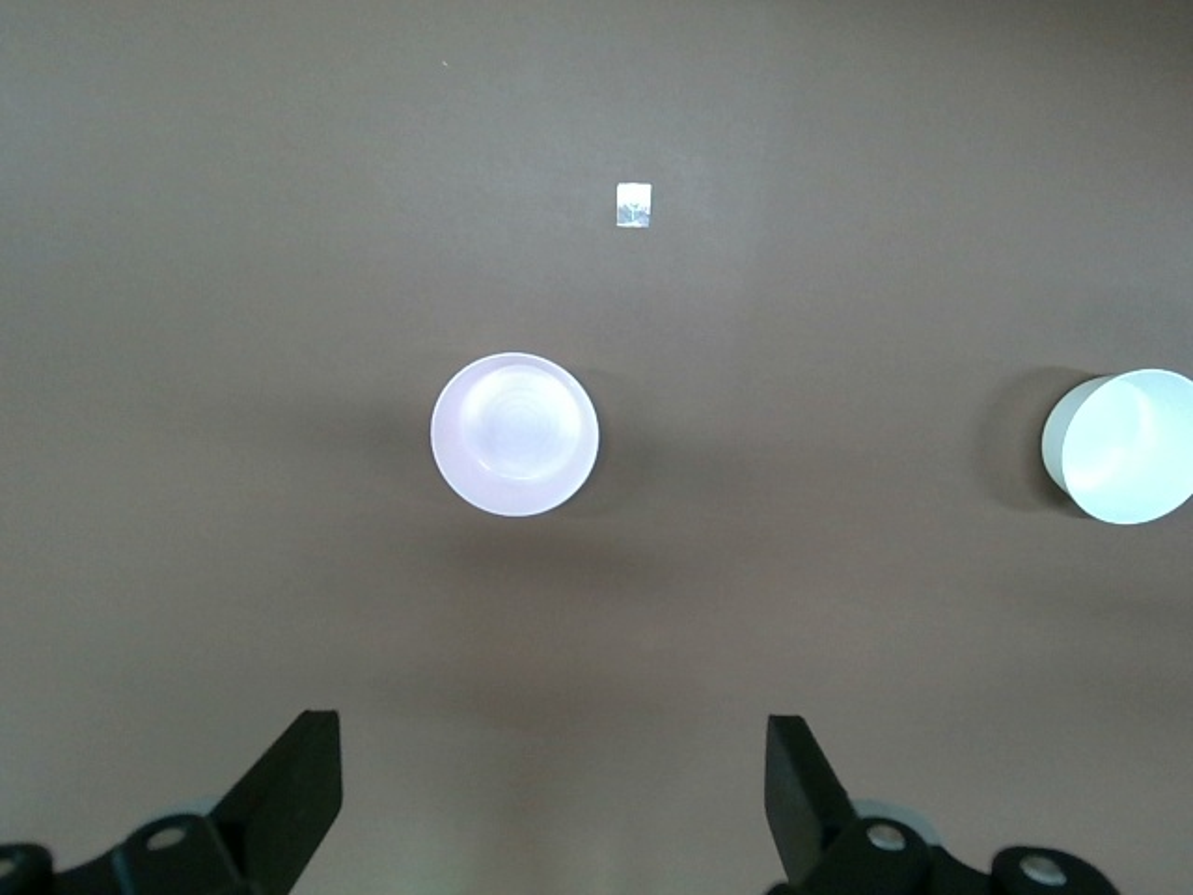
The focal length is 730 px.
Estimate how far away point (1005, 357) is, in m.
0.558
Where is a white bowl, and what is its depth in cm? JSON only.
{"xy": [1119, 448], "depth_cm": 57.9}
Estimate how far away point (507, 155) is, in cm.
51.0
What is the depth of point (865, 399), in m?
0.563
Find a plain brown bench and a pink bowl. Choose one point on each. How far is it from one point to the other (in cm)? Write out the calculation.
Plain brown bench: pixel (224, 280), depth ≈ 52.3 cm
Pink bowl: pixel (515, 431), depth ≈ 55.1 cm
Offset in the image plane ≈ 23.6 cm
Depth offset = 55.1 - 52.3 = 2.8 cm
Straight-line distance = √(offset in the image plane² + depth offset²) = √(23.6² + 2.8²) = 23.8 cm
